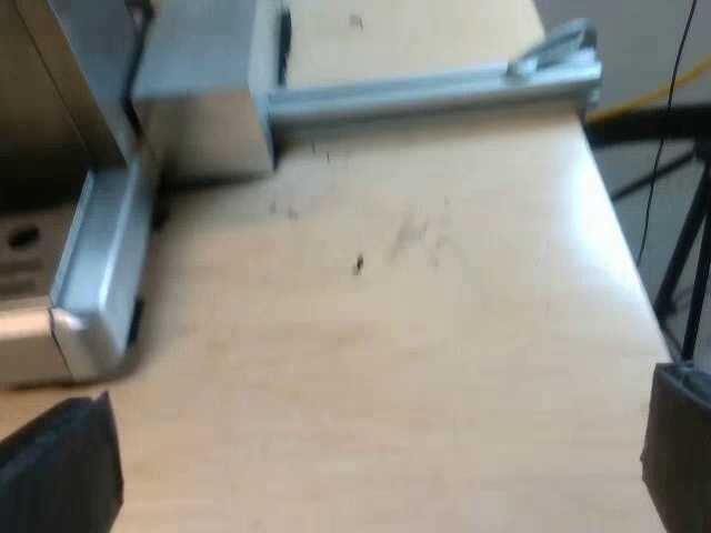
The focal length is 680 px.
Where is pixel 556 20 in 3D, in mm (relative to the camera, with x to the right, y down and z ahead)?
(382, -518, 1372)

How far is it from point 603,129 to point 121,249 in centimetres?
141.5

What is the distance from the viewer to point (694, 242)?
3.487 feet

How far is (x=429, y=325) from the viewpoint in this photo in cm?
39.0

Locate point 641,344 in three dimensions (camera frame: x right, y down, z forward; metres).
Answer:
(0.148, 0.035, 0.367)

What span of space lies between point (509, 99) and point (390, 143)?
0.09m

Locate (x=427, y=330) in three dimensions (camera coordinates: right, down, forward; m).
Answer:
(0.035, 0.030, 0.388)

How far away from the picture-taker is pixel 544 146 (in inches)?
18.96

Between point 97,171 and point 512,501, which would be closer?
point 512,501

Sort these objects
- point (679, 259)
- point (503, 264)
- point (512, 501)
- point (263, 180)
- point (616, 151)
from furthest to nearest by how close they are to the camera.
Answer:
point (616, 151), point (679, 259), point (263, 180), point (503, 264), point (512, 501)

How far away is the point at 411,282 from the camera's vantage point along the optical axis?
0.41 meters

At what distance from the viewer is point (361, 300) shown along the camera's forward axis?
409mm

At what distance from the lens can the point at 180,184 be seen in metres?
0.49

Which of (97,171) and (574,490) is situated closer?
(574,490)

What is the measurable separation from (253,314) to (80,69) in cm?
16.9

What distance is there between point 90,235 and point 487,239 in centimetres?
23.8

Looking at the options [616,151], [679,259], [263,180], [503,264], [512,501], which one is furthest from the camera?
[616,151]

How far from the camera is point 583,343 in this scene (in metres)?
0.37

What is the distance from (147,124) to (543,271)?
0.895 feet

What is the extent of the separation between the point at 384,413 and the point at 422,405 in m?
0.02

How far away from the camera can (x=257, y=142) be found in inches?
18.56

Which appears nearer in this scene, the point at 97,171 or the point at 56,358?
the point at 56,358

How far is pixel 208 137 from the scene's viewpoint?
46.3 centimetres
